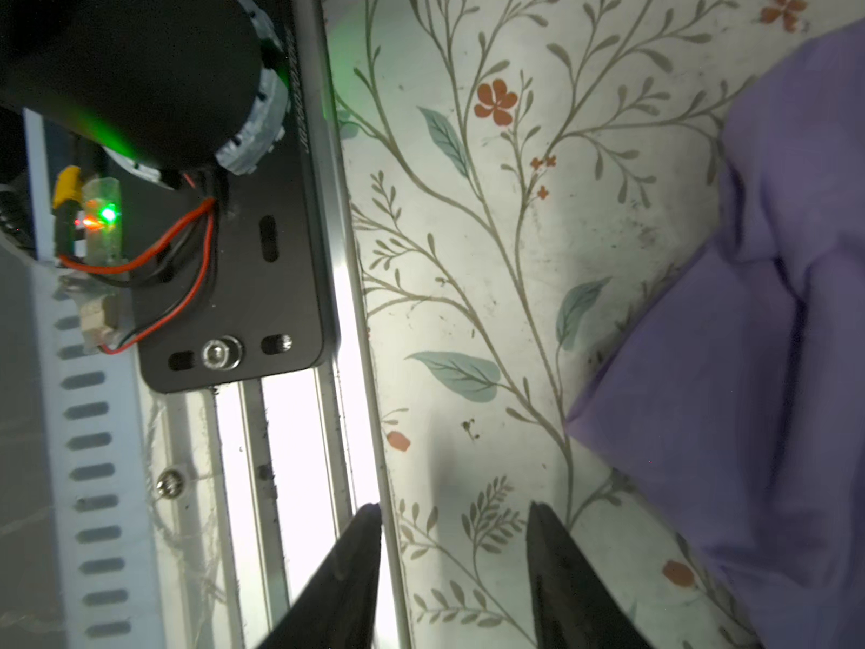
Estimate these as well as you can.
pre-approach TCP alignment for the lavender cloth located at <790, 404> (m; count right and up as positive) = [+0.110, +0.010]
the lavender cloth located at <790, 404> distance along gripper axis (m) = 0.032
